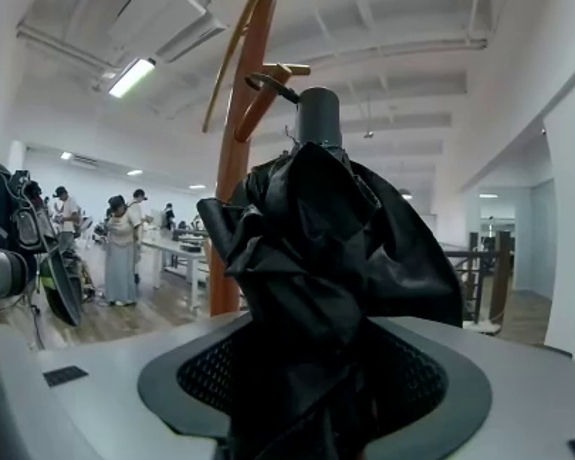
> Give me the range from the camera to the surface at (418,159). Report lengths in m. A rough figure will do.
3.8 meters
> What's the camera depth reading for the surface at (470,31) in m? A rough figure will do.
1.2 meters
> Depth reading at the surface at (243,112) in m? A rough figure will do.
0.2 meters
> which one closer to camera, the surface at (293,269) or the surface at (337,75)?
the surface at (293,269)
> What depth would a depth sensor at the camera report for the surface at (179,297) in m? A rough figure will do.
3.5 meters
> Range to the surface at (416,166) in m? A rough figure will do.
3.9 meters
